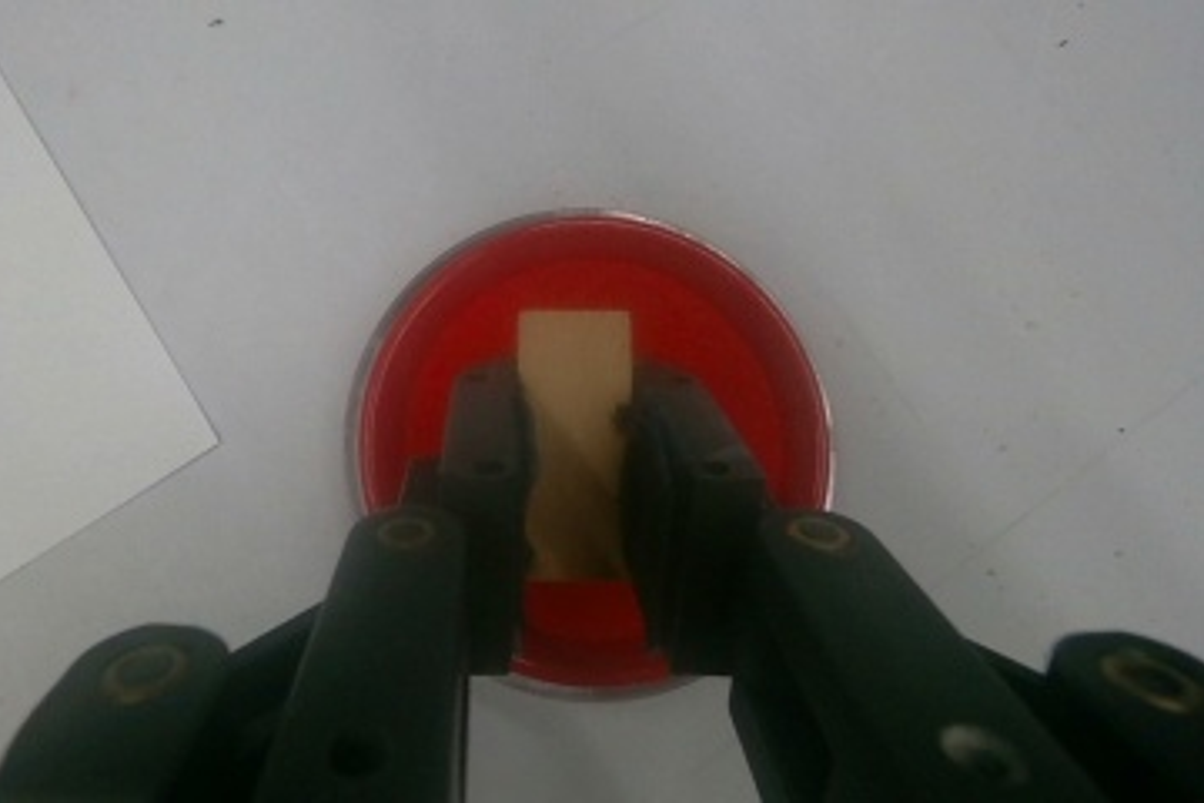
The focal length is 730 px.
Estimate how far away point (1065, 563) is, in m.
0.13
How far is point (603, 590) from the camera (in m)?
0.10
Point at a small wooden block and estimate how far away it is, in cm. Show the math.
Location: (573, 342)
Opposite edges: (575, 312), (575, 577)
Size in pixels = 577 - 312 = 265 px
Physical size ≈ 3.4 cm
Distance = focal length × physical size / size in pixels = 730 × 3.4 / 265 = 9.4 cm
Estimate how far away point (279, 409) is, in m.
0.13
